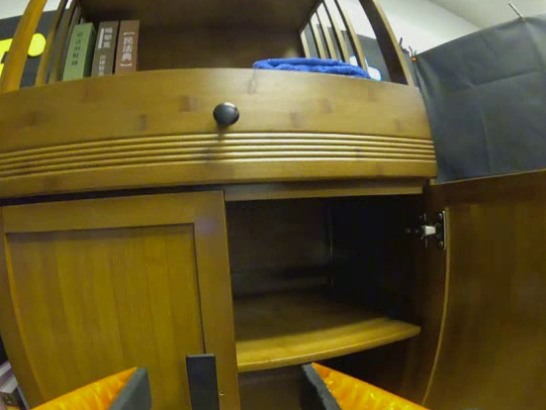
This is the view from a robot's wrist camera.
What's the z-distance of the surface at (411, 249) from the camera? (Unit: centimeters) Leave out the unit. 42.9
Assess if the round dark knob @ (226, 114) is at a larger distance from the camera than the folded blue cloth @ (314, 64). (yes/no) No.
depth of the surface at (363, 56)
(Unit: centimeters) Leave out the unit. 52.8
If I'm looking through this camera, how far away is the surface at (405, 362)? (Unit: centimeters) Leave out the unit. 41.7
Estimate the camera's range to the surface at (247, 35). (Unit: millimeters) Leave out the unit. 761
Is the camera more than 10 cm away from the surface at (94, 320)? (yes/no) Yes.
